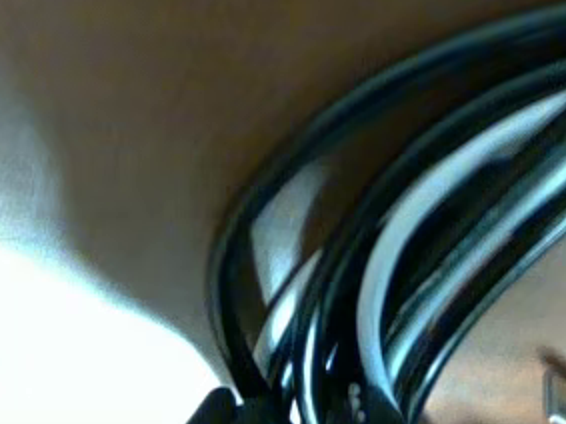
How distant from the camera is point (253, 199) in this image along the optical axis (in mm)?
87

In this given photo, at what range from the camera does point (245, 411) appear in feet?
0.306

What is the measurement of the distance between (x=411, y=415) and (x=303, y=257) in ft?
0.105

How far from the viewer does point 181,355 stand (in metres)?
0.099

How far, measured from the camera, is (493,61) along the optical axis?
0.264ft

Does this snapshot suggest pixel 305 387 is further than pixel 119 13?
Yes

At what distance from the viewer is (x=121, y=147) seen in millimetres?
83

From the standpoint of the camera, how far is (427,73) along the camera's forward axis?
80mm

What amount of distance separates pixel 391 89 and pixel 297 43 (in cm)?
1.3

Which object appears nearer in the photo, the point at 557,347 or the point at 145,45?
the point at 145,45

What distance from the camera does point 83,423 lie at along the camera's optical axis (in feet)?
0.343

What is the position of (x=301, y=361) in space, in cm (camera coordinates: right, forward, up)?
(0.3, 9.7, -2.2)

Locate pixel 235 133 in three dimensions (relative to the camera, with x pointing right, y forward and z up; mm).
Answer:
(-6, 83, 10)

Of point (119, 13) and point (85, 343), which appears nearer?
point (119, 13)

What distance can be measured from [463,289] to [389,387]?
1.9 centimetres

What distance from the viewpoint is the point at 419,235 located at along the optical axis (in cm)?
8.9

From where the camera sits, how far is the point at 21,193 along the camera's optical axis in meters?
0.085

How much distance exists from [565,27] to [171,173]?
0.052m

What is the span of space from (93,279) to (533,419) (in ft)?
0.252

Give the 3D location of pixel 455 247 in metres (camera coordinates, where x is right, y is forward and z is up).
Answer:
(0.023, 0.088, -0.005)
